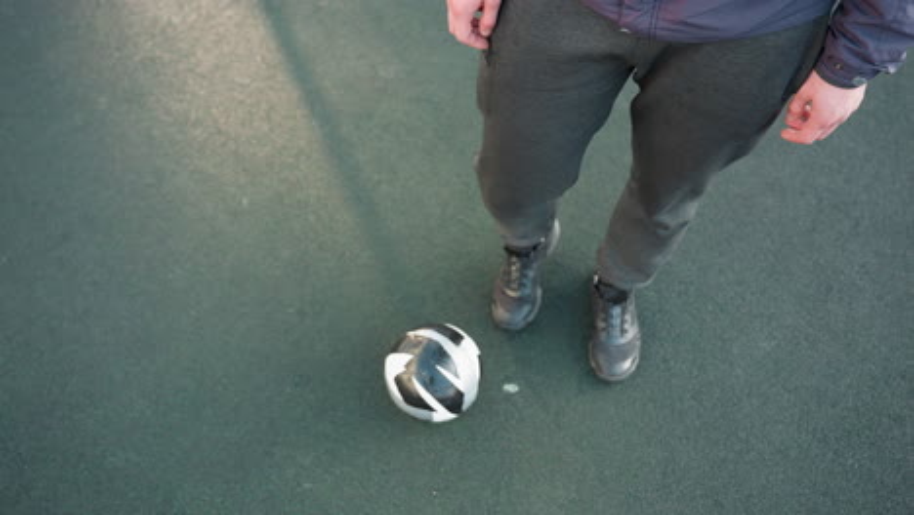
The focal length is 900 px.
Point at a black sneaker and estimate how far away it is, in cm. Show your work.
Location: (522, 283)
Edge pixels: (502, 328), (555, 221)
Size in the image = √((555 − 502)² + (328 − 221)²) = 119 px
Real size ≈ 28.2 cm
Distance from the camera = focal length × real size / size in the image = 900 × 28.2 / 119 = 213.3 cm
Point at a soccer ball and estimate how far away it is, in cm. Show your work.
Location: (434, 373)
Edge pixels: (413, 416), (454, 326)
Size in the image = √((454 − 413)² + (416 − 326)²) = 99 px
Real size ≈ 20.7 cm
Distance from the camera = focal length × real size / size in the image = 900 × 20.7 / 99 = 188.2 cm
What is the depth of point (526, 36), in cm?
133.1
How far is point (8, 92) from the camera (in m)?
2.52
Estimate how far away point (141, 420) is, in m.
2.06
